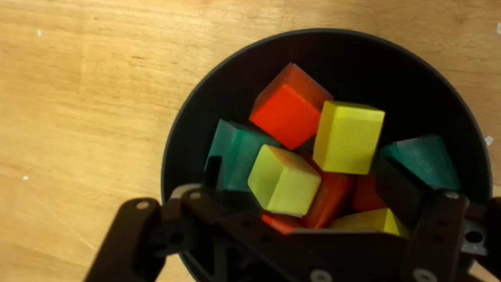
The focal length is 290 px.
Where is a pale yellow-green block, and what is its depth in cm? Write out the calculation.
Location: (350, 123)
Opposite edges: (317, 131), (376, 145)
Size in pixels = sqrt((376 - 317)**2 + (145 - 131)**2) = 61 px
True size ~ 3.3 cm
Depth = focal length * true size / size in pixels = 290 * 3.3 / 61 = 15.7 cm
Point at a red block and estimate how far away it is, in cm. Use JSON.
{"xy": [289, 101], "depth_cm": 17.2}
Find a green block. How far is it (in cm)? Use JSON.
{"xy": [237, 141], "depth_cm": 18.2}
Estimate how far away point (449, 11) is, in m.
0.191
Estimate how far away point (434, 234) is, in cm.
8.6
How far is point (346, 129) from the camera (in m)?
0.156
